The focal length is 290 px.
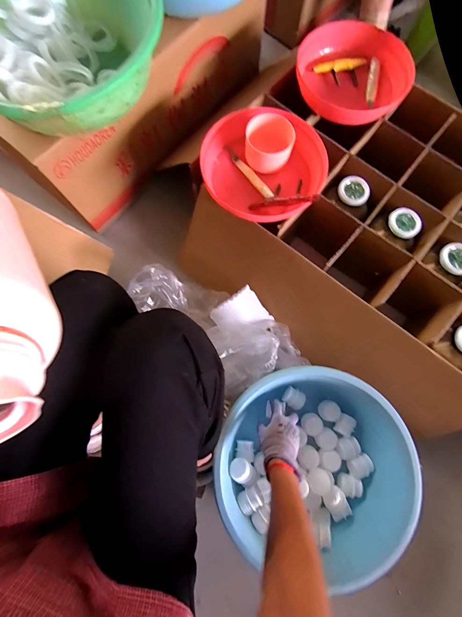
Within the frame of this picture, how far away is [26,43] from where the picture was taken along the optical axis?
52.2cm

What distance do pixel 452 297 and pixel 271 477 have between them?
47.5 centimetres

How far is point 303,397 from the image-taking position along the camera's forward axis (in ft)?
2.185

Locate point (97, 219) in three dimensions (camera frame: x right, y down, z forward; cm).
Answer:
(-33.1, -21.9, 72.5)

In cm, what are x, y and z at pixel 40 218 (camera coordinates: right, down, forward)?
(-38.9, -18.3, 60.0)

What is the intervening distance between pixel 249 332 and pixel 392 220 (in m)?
0.365

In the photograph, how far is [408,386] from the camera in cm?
58.3

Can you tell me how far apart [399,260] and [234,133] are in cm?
41.5

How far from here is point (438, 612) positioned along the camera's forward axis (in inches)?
31.68

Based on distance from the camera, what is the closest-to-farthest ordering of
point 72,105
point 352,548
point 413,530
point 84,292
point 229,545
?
point 84,292, point 72,105, point 413,530, point 352,548, point 229,545

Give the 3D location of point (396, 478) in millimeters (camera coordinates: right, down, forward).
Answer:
(333, 341, 589)

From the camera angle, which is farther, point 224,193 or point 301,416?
point 301,416

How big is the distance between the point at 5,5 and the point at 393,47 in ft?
2.500

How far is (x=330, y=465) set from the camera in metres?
0.646

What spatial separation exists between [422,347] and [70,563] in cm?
59.8

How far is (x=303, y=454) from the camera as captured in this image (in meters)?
0.654

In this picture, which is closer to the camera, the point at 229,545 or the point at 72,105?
the point at 72,105

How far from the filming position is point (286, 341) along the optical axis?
2.126 ft

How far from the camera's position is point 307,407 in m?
0.688

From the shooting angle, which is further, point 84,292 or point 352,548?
point 352,548

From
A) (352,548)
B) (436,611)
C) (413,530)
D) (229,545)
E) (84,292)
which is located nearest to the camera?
(84,292)

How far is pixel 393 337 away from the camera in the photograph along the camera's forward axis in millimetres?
558

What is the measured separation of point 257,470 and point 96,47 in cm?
91.9
